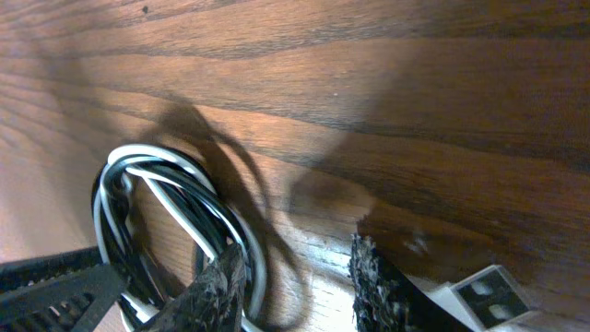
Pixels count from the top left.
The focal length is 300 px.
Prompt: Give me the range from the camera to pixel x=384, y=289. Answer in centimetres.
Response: 7.3

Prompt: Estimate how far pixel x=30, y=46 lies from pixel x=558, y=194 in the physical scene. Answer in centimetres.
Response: 28.0

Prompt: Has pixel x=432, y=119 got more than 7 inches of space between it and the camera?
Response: no

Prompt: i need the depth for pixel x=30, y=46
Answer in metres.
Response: 0.197

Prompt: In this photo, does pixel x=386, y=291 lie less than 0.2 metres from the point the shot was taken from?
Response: yes

